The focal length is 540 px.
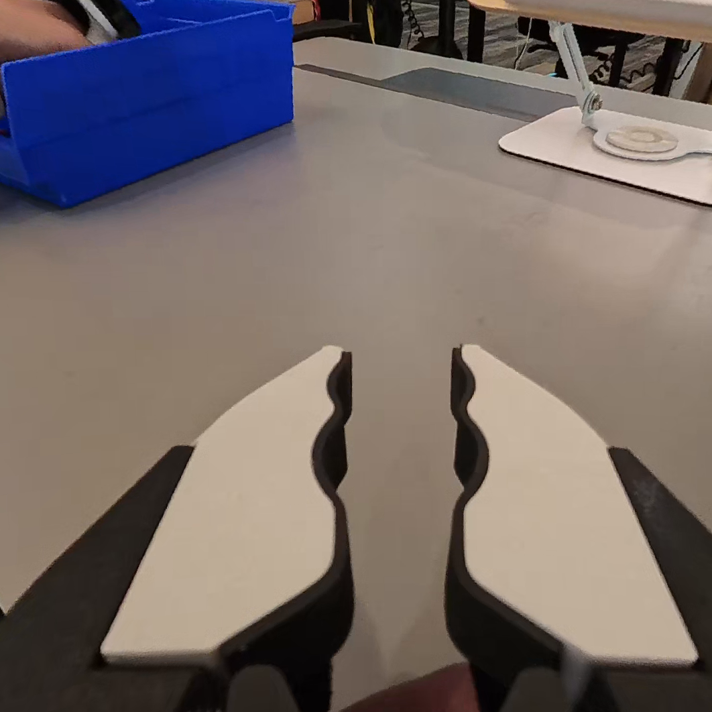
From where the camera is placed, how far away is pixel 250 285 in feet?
1.16

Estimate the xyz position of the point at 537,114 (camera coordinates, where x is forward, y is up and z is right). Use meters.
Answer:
(0.597, 0.263, 0.201)

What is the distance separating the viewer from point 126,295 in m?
0.35

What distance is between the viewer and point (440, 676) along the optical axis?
162mm

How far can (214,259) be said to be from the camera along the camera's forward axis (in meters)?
0.38

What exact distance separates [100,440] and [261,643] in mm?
219

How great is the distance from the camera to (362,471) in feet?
0.75

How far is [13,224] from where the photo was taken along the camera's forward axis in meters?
0.44

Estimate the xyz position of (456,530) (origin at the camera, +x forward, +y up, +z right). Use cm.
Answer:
(7.5, -2.5, 1.5)

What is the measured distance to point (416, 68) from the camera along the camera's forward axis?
776 mm

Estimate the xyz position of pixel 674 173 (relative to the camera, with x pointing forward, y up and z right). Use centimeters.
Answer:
(44.5, 15.3, 26.9)

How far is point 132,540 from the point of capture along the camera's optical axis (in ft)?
0.25

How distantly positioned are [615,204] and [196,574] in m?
0.43

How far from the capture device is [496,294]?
32.7 centimetres
